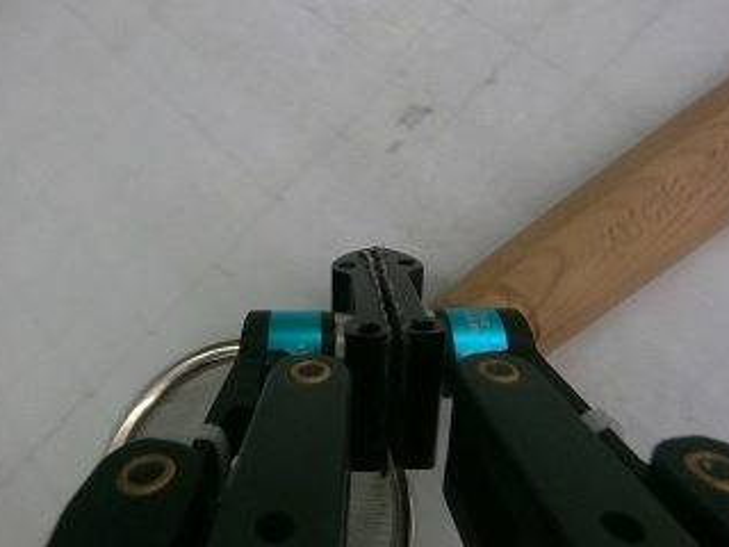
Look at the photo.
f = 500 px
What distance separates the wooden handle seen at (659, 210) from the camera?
approximately 107 mm
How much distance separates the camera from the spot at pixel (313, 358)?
approximately 73 mm
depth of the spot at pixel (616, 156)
approximately 119 mm
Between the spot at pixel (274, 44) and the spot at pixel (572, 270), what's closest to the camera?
the spot at pixel (572, 270)
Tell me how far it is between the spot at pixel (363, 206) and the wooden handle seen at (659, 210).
approximately 64 mm
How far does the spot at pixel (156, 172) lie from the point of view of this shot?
approximately 137 mm
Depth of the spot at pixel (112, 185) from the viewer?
approximately 139 mm
